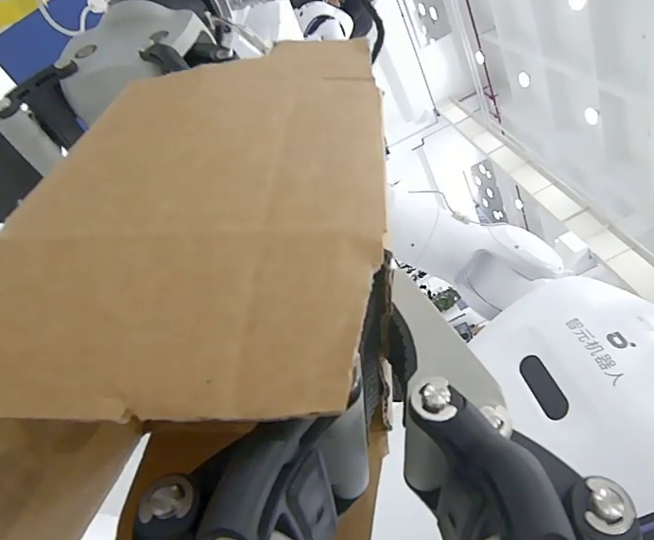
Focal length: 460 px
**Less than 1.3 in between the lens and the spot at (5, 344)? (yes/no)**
No

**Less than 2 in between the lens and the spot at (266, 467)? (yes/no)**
No

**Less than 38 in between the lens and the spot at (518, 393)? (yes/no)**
Yes

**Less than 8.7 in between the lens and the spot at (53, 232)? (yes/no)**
Yes

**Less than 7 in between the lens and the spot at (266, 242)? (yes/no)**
Yes

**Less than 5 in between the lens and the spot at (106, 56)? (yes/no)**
No

